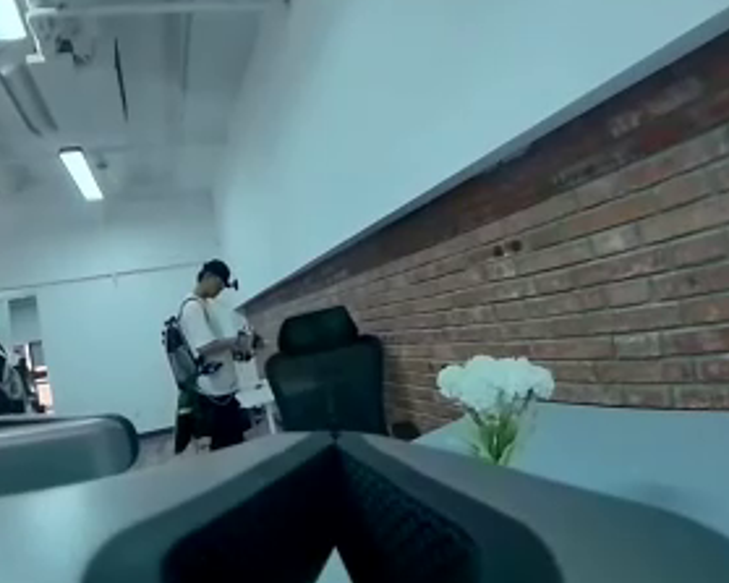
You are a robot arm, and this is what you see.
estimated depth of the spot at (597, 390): 910 mm
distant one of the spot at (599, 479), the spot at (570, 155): the spot at (570, 155)
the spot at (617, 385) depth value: 855 mm
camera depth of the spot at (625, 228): 773 mm
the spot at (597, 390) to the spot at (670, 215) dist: 458 mm
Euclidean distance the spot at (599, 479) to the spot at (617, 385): 334 mm
